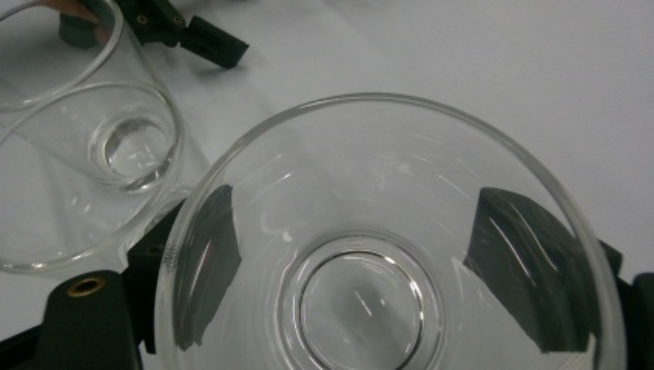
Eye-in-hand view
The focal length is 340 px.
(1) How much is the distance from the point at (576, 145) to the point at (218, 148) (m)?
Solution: 0.212 m or so.
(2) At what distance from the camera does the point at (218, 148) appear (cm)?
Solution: That's 21.4 cm.
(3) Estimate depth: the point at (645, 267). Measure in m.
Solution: 0.155 m, roughly.
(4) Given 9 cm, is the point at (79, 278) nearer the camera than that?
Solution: Yes.
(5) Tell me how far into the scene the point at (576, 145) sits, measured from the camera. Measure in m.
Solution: 0.189 m from the camera.
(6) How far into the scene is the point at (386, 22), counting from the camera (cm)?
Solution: Roughly 25.5 cm.
